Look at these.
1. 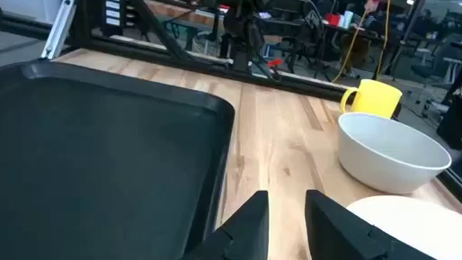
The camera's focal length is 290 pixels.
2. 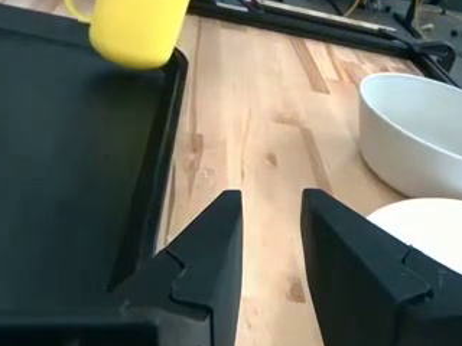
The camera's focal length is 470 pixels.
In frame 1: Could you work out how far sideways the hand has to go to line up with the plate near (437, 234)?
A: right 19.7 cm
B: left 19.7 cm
A
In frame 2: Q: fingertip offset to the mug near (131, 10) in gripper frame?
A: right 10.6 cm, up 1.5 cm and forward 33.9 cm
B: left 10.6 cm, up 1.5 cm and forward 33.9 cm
B
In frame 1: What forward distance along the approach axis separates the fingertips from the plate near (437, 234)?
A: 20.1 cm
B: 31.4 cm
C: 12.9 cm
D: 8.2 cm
A
